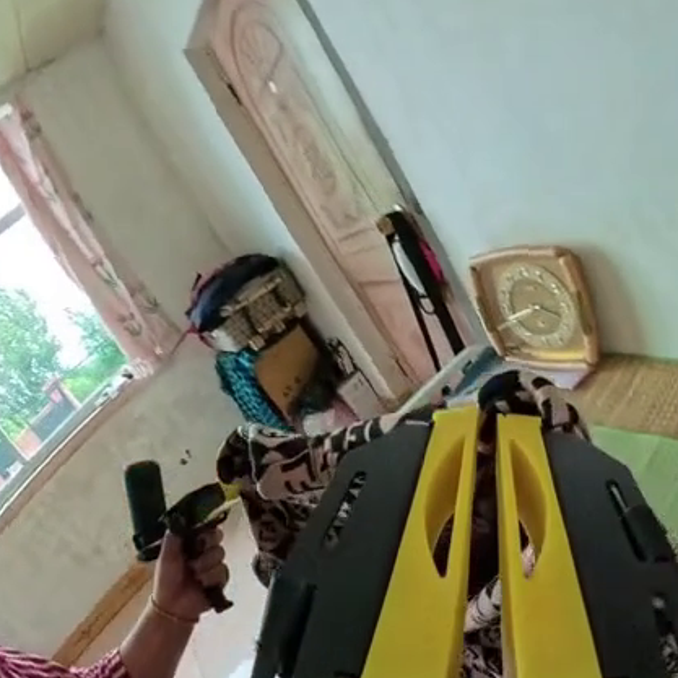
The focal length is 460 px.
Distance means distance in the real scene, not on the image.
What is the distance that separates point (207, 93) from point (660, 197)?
228.2 centimetres

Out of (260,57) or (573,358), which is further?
(260,57)

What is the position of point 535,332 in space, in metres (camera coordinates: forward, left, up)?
(1.344, -0.606, 0.035)

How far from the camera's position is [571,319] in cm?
119.3

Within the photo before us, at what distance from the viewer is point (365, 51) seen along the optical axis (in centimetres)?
133.5

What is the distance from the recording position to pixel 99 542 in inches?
116.57

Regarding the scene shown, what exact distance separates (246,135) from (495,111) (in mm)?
1648

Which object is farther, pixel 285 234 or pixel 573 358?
pixel 285 234

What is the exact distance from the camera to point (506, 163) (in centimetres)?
115.8

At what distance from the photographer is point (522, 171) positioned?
3.698 feet

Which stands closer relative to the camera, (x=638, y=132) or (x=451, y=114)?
(x=638, y=132)

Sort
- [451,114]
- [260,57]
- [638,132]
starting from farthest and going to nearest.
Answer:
[260,57]
[451,114]
[638,132]

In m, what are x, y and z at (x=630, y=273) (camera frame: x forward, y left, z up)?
(1.008, -0.721, 0.196)

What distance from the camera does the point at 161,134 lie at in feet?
10.528

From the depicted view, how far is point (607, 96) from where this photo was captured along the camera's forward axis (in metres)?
0.813

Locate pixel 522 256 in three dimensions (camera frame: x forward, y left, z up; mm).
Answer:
(1248, -513, 254)

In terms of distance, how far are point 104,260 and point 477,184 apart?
2693 millimetres

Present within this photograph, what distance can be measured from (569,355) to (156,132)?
3.287 meters

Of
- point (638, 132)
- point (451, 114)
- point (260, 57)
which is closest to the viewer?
point (638, 132)

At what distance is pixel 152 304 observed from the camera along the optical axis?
126.42 inches

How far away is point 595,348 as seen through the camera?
117.2cm

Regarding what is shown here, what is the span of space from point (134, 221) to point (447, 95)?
8.797ft

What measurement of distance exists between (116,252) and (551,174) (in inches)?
116.84
